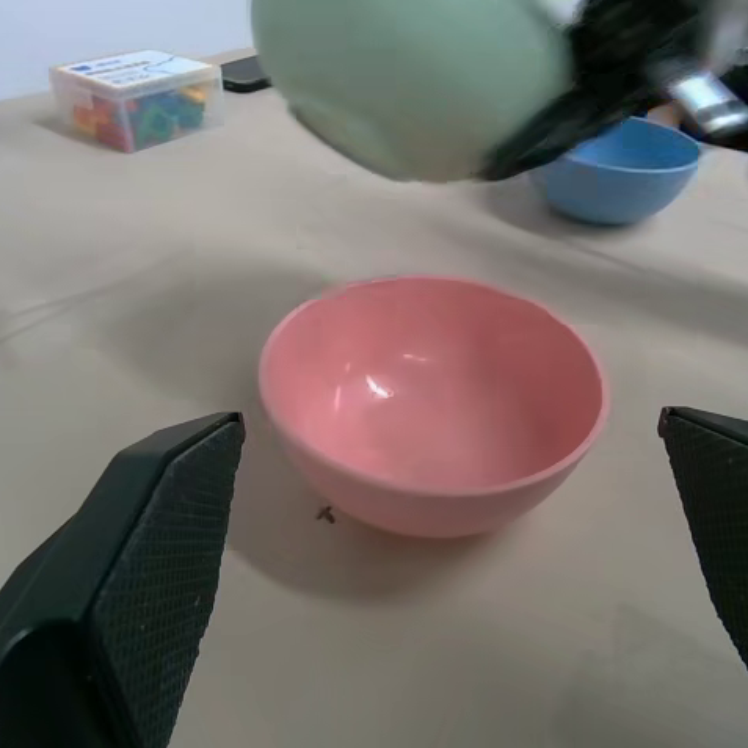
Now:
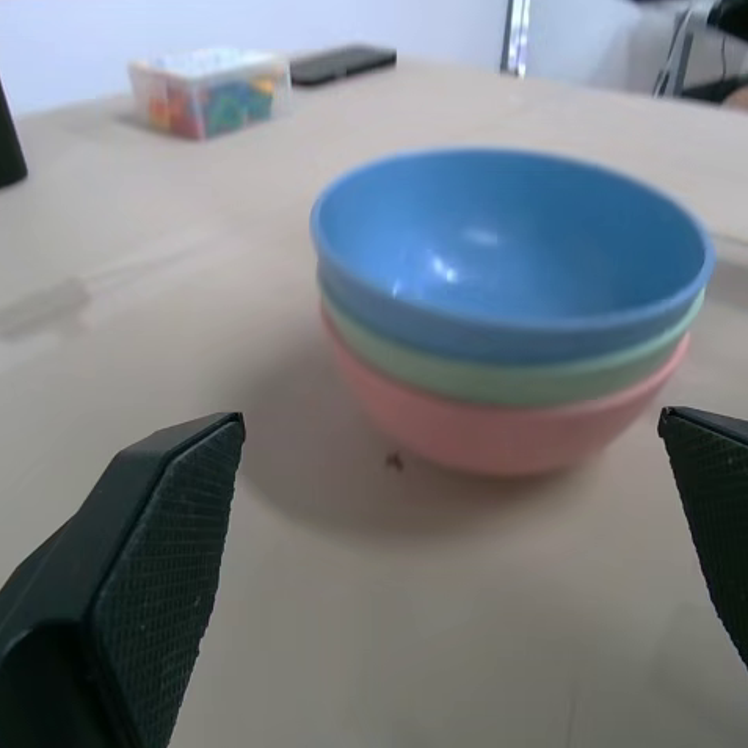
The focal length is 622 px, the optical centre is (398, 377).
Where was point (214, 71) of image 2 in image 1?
[142, 81]
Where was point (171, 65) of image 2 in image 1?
[96, 72]
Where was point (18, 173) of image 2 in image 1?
out of view
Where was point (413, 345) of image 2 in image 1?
moved
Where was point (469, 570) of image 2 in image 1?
[406, 624]
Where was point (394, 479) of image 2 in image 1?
[333, 532]
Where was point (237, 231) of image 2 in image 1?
[171, 258]
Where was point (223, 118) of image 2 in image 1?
[152, 128]
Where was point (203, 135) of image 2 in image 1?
[131, 147]
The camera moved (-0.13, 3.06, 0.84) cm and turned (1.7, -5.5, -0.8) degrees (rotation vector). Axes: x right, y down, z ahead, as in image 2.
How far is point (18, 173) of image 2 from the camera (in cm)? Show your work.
Same point in image 1: out of view, so can't triangulate
Depth: about 49.8 cm
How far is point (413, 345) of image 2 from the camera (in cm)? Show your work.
Same point in image 1: it moved, so can't triangulate
Depth: about 18.6 cm
